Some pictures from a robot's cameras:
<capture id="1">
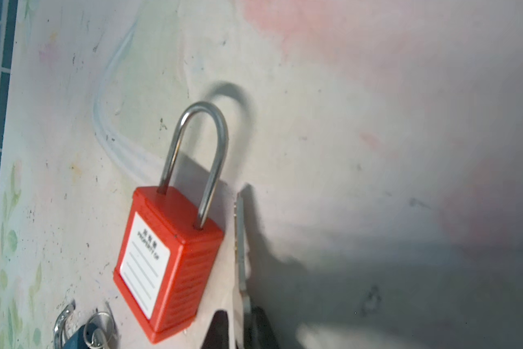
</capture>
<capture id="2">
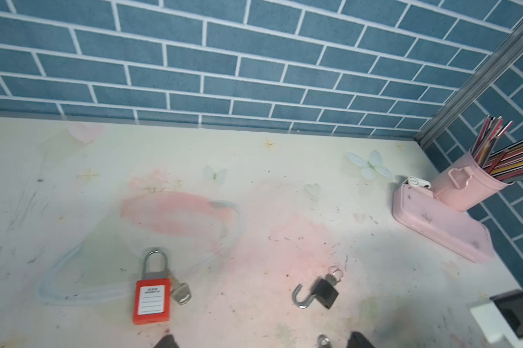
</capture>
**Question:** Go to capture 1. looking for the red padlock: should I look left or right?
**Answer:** left

